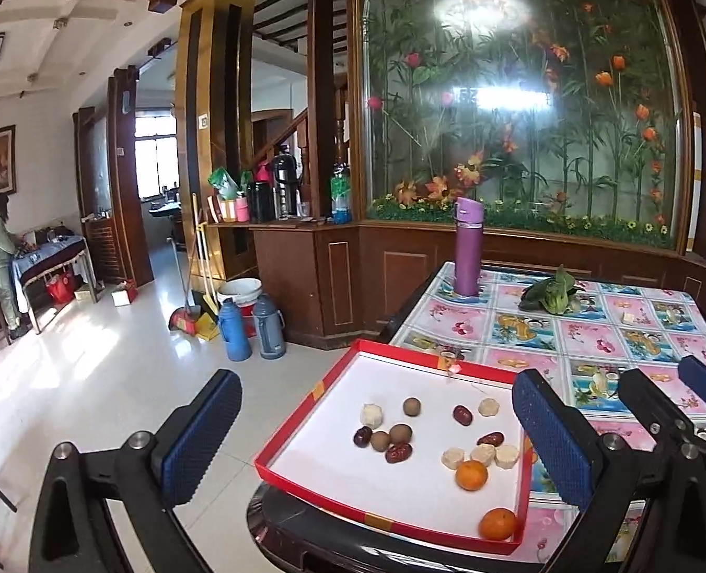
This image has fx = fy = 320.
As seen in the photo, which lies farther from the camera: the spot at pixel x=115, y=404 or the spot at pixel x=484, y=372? The spot at pixel x=115, y=404.
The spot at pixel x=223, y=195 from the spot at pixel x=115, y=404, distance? 1.410 meters.
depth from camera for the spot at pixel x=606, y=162 1.120 meters.
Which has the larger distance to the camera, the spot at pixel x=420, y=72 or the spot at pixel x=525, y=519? The spot at pixel x=420, y=72.
